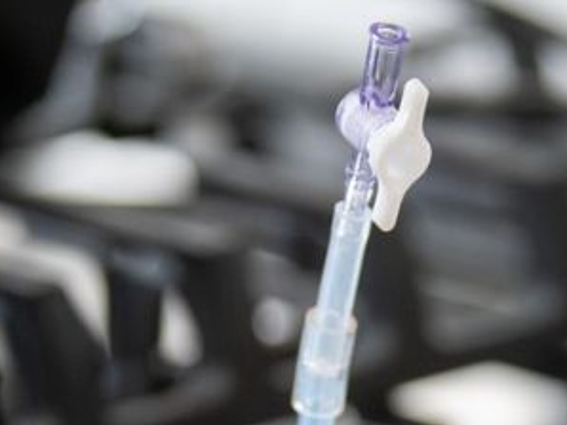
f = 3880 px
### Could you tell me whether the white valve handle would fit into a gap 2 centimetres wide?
yes

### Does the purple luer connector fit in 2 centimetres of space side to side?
yes

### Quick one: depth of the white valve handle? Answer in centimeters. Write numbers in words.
sixty centimetres

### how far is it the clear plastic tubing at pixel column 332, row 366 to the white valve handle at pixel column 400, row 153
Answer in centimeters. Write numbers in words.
four centimetres

